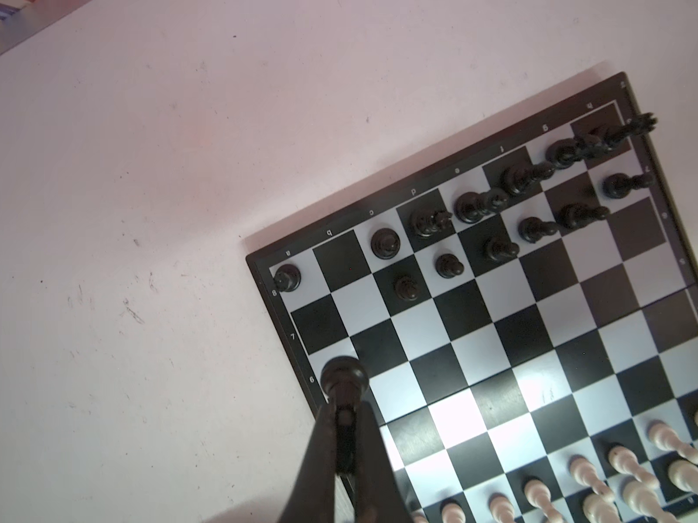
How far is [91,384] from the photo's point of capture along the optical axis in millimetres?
225

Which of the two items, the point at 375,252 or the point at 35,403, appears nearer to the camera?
the point at 375,252

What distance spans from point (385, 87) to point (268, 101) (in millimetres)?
87

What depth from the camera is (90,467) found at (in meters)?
0.23

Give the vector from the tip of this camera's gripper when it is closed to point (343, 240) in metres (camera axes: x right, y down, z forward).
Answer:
(0.000, -0.063, 0.108)

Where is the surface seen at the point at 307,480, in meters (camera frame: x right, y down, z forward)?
(-0.009, 0.046, 0.066)

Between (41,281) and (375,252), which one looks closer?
(375,252)

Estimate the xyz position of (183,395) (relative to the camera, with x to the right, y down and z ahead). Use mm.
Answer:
(-130, 98, 225)

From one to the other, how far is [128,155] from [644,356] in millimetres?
396

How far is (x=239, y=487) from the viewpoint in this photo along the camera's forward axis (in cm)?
23.0

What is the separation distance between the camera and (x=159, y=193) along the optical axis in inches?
8.52

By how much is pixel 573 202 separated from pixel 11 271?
0.42 m

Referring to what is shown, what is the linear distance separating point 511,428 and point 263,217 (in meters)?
0.23

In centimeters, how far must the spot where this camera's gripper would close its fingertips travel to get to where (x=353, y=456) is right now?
2.1

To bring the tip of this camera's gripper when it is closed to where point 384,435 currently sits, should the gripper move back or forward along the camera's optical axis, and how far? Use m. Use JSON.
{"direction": "forward", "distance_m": 0.117}

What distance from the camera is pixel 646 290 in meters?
0.21

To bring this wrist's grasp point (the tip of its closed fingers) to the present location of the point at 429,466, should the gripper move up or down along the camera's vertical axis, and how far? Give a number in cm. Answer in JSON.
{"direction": "down", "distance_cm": 8.7}

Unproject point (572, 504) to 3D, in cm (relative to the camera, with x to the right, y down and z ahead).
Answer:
(15.8, 16.1, 21.5)

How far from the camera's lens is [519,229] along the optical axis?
0.20m

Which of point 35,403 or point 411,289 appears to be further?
point 35,403

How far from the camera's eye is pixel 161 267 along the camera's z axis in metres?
0.22

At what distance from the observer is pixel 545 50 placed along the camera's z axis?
212mm

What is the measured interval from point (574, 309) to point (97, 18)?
0.40m

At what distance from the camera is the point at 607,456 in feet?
0.70

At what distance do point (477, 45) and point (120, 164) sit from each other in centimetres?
27.8
